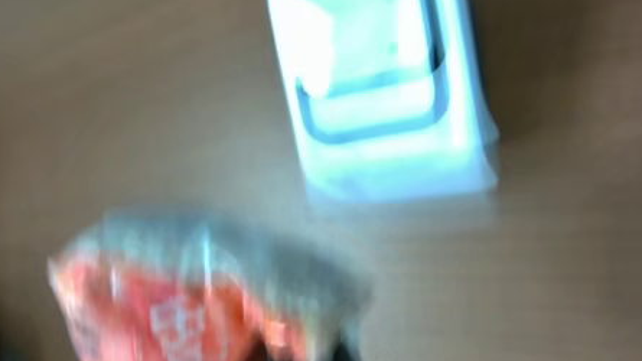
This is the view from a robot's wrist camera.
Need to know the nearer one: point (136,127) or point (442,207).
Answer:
Between point (136,127) and point (442,207), the lens is nearest to point (442,207).
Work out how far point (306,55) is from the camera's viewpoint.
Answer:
The camera is separated from point (306,55) by 22.4 cm.
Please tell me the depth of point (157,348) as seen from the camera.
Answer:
Point (157,348) has a depth from the camera of 9.8 cm.
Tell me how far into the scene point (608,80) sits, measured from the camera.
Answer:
From where the picture was taken, point (608,80) is about 22.7 cm away.
